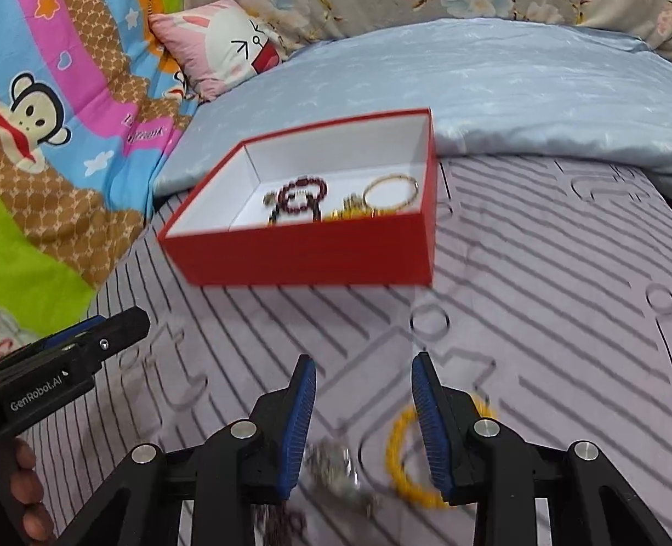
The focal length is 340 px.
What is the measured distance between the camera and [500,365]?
6.94 inches

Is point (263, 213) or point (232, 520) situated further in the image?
point (263, 213)

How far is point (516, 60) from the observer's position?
503mm

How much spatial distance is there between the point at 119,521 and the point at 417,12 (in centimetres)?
118.6

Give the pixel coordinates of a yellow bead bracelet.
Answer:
[405,455]

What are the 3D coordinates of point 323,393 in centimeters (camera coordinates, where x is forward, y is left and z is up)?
(19.9, 0.8, -7.3)

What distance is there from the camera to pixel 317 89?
22.39 inches

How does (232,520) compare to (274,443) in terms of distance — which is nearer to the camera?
(232,520)

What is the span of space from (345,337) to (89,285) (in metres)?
0.427

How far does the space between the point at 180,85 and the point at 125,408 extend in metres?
0.780

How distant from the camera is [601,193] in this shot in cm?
24.4

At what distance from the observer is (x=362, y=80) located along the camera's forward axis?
1.782ft

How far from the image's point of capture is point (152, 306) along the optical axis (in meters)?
0.311

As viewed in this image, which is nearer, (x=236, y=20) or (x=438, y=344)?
(x=438, y=344)

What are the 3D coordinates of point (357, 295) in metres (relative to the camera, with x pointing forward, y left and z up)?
(0.246, -0.016, -0.016)

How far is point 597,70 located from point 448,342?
2.196ft

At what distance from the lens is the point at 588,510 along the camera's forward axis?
41mm

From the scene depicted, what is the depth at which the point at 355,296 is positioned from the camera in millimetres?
245
